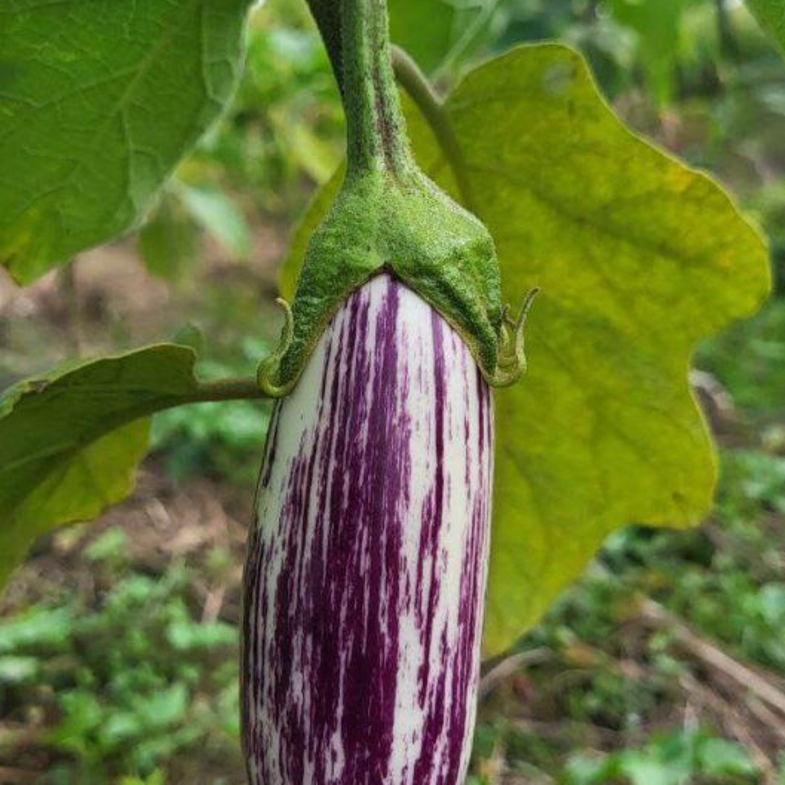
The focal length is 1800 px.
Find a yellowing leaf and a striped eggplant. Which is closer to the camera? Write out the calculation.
Yellowing leaf: at (589, 318), depth ≈ 53.0 cm
Striped eggplant: at (367, 594), depth ≈ 39.0 cm
Comparison: 39.0 < 53.0
Answer: striped eggplant
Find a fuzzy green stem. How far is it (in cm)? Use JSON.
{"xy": [368, 51], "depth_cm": 41.9}
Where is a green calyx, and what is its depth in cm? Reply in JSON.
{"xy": [392, 201], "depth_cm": 40.9}
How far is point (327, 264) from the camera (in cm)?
40.4
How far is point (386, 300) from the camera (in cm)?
40.4
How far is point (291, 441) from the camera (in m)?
0.404
